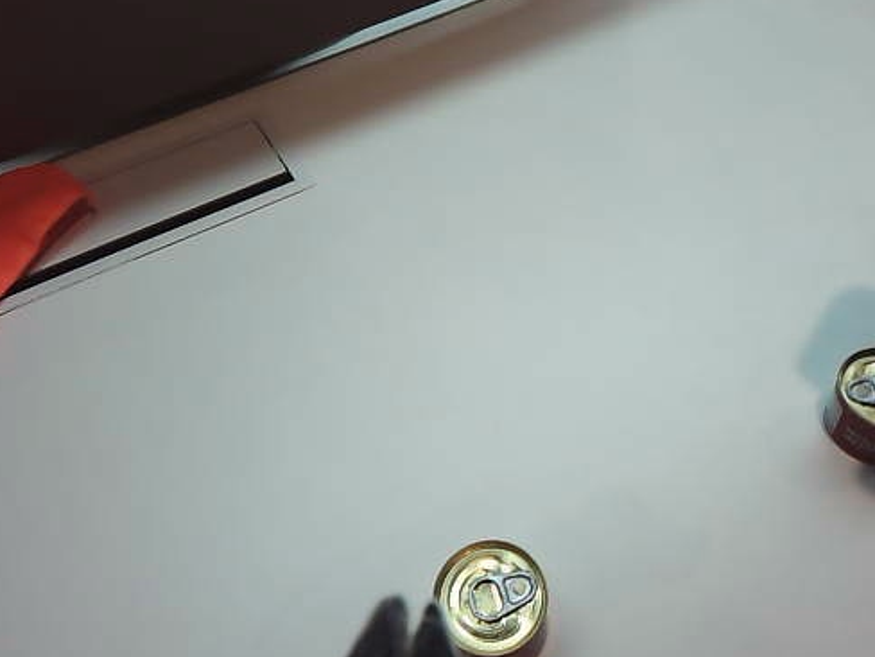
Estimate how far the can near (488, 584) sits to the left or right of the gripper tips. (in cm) Close to 0.7 centimetres right.
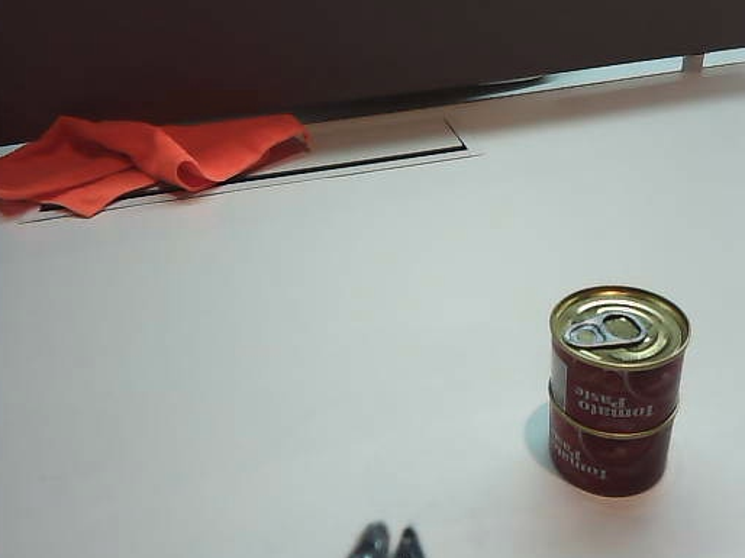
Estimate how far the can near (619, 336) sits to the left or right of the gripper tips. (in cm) Close to 7.1 centimetres right.
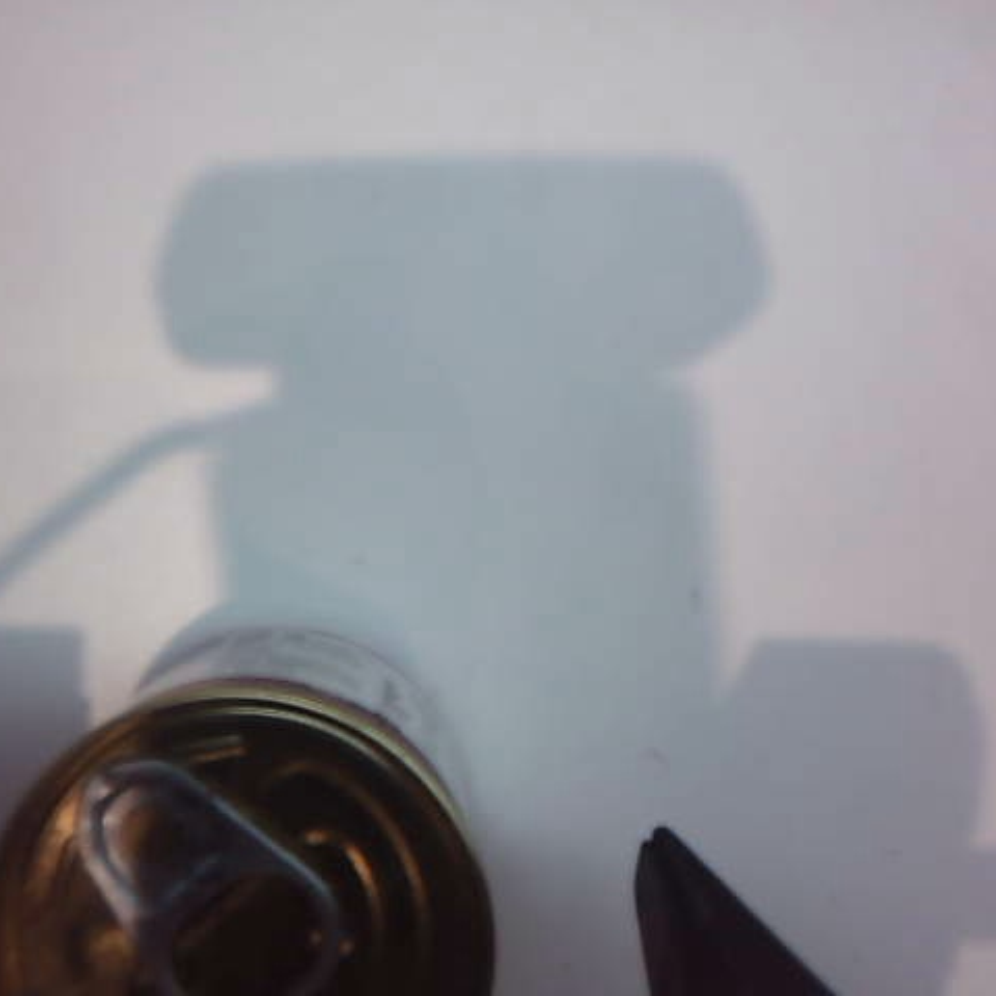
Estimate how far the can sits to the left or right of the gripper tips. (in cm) Close to 0.5 centimetres left.
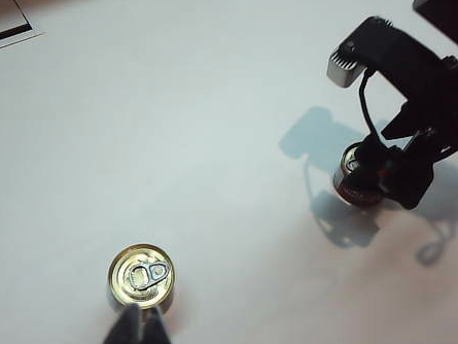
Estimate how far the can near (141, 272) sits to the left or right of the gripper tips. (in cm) Close to 2.7 centimetres left.
